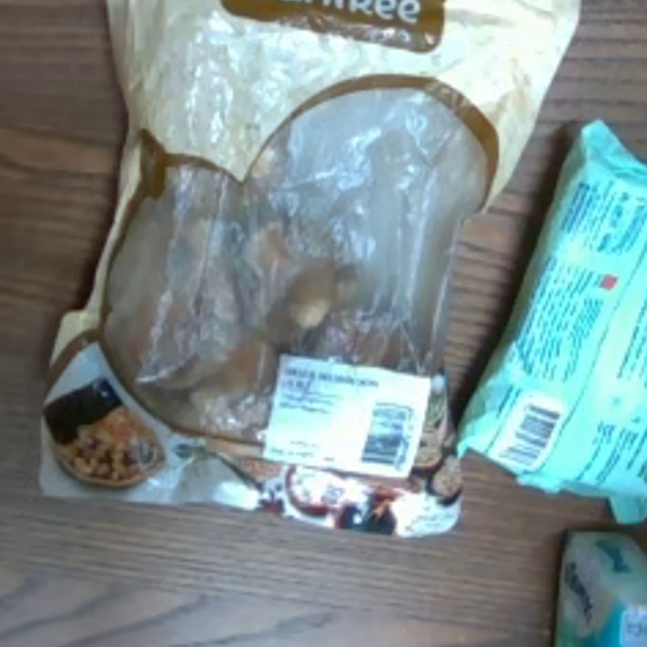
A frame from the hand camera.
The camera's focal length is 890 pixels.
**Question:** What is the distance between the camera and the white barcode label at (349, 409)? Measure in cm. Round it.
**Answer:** 28

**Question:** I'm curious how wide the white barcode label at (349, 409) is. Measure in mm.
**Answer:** 48

